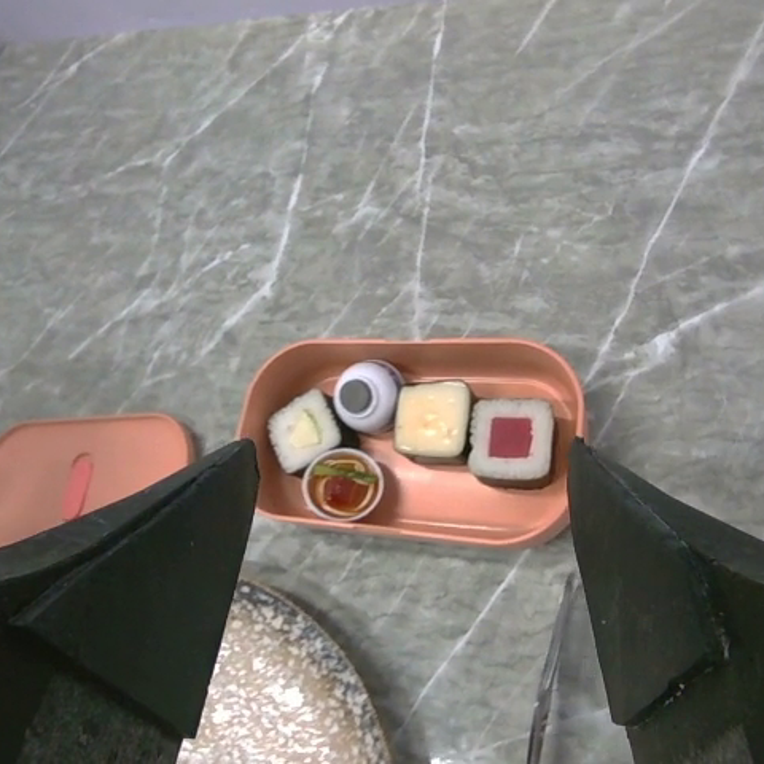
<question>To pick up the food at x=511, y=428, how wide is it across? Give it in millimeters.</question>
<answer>40 millimeters</answer>
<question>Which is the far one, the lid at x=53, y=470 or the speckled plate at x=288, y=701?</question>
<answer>the lid</answer>
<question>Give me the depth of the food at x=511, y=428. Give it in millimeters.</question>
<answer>314 millimeters</answer>
